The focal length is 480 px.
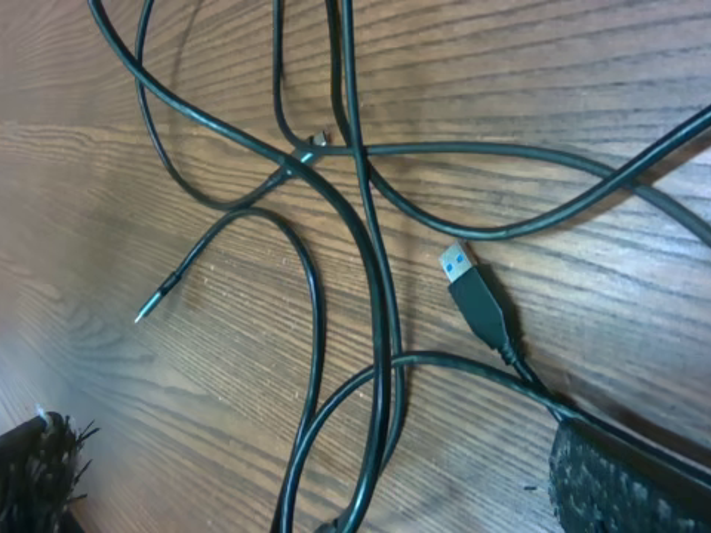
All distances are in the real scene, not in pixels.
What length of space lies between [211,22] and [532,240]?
9.32 inches

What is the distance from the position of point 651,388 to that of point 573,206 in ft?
0.197

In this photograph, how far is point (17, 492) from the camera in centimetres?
7.0

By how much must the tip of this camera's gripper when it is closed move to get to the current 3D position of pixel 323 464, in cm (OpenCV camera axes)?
(-0.9, 6.3, 14.2)

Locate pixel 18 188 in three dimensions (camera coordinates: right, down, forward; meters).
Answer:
(-0.392, -0.091, 0.529)

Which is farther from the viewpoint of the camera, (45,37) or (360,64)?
(45,37)

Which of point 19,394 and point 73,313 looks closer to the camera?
point 73,313

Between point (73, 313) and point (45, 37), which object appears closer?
point (73, 313)

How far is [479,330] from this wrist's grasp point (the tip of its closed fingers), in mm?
97

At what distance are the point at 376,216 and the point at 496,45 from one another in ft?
0.255

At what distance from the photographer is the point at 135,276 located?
353 millimetres

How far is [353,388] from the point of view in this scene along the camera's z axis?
214mm

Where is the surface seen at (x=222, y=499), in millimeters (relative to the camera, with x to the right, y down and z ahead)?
(-81, 142, 288)

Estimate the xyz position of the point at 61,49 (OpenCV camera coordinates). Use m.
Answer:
(-0.285, -0.211, 0.442)

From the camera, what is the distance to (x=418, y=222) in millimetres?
201

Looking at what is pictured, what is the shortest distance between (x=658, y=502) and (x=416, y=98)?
0.548ft

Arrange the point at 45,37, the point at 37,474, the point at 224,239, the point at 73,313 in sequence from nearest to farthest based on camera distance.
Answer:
1. the point at 37,474
2. the point at 224,239
3. the point at 73,313
4. the point at 45,37

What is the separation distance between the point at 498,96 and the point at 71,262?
408mm

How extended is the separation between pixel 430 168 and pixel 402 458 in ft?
0.403

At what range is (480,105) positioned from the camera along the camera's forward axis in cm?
18.4

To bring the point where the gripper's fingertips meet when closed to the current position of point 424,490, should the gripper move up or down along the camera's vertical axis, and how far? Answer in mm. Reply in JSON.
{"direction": "down", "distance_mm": 58}

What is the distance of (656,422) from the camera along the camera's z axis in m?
0.151

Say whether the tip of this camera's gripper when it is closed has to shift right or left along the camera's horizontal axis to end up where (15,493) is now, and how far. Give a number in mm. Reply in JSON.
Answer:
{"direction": "left", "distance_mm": 45}

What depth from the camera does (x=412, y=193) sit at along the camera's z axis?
203 mm

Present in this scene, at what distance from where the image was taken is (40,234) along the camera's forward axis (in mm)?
484

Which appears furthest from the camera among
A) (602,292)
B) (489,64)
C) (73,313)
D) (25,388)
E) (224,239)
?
(25,388)

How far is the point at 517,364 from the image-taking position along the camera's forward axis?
17.1 centimetres
